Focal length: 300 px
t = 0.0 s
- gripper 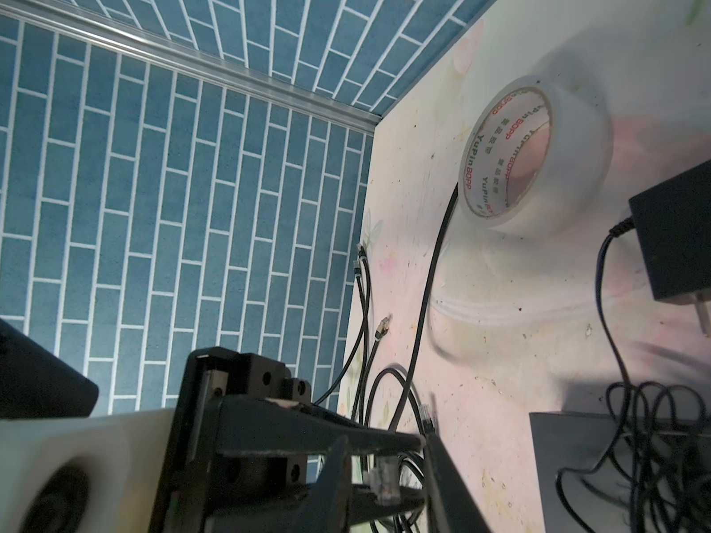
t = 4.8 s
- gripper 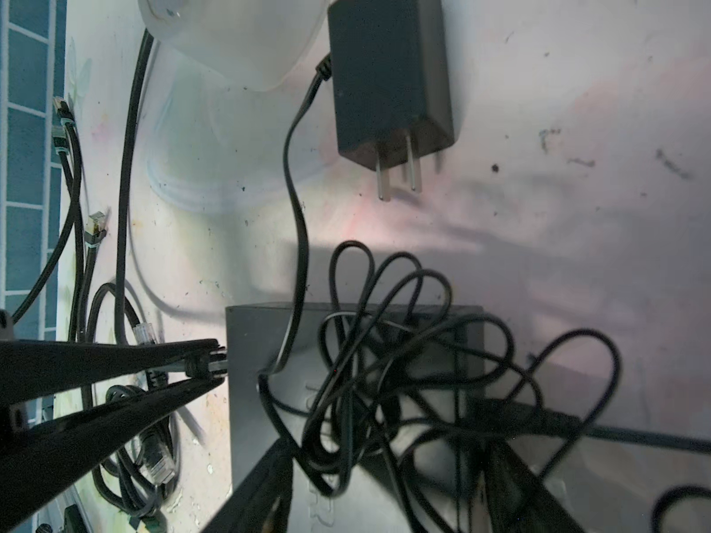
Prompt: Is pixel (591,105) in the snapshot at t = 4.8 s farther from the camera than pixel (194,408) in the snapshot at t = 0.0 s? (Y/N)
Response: N

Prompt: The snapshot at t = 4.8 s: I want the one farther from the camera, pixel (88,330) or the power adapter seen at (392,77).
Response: pixel (88,330)

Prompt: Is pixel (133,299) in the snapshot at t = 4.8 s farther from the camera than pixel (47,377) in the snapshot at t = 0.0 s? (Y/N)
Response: Y

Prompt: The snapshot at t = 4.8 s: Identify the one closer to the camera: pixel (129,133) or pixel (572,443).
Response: pixel (572,443)

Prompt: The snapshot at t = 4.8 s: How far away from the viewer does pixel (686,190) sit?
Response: 6.7 centimeters

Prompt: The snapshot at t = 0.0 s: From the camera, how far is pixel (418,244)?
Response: 38.8 centimeters

